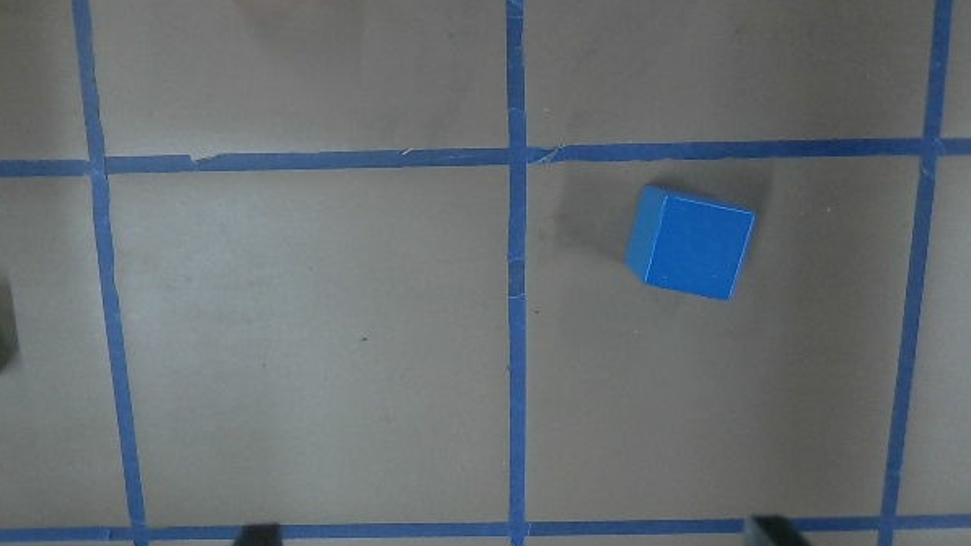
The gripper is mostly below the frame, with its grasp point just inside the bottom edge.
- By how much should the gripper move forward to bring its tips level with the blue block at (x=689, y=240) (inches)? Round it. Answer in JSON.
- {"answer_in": 10}
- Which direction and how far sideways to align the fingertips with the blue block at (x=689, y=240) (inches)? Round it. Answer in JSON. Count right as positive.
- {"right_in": 4}
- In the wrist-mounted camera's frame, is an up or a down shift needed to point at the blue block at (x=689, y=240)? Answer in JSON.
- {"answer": "up"}
